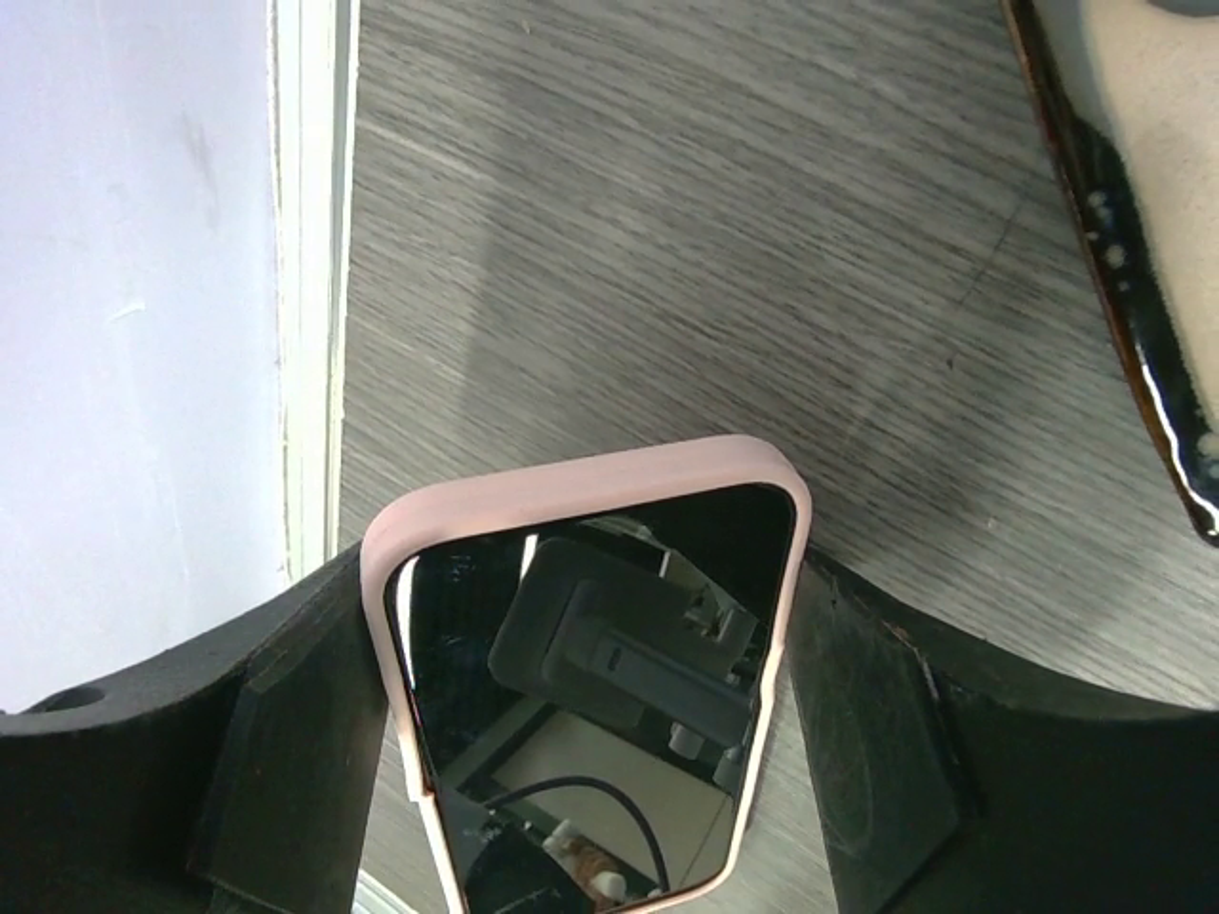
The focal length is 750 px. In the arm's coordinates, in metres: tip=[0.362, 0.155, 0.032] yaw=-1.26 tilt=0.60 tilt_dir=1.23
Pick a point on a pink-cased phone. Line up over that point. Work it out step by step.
Pink-cased phone: at (591, 572)
Going straight down, the gripper lands at: (594, 552)
Gap right in the picture ≈ 0.011 m
Gap up in the picture ≈ 0.014 m, after correcting for the viewing angle (in raw pixels, the point is below the landing spot)
Picture right, in the arm's axes = (cos(yaw), sin(yaw)) = (cos(-1.26), sin(-1.26)) = (0.306, -0.952)
Picture up, in the arm's axes = (-sin(yaw), cos(yaw)) = (0.952, 0.306)
Move = gap right · picture right + gap up · picture up = 0.011 · (0.306, -0.952) + 0.014 · (0.952, 0.306) = (0.017, -0.006) m
Goal = tip + move = (0.362, 0.155) + (0.017, -0.006) = (0.379, 0.149) m
Distance to move = √(0.017² + (-0.006)²) = 0.018 m
Lined up before moving (within 0.02 m)? 0.018 < 0.02, so yes
